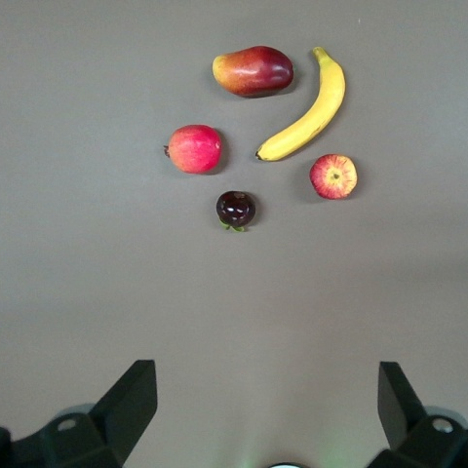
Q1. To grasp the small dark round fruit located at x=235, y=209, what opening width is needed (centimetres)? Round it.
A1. 6 centimetres.

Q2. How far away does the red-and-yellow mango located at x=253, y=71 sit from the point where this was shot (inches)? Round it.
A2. 21 inches.

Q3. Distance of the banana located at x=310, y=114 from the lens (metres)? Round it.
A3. 0.57 metres.

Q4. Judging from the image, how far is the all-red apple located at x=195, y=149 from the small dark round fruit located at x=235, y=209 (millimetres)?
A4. 105 millimetres.

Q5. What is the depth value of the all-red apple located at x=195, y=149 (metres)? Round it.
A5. 0.56 metres.

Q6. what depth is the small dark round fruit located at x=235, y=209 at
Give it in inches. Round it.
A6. 23 inches.

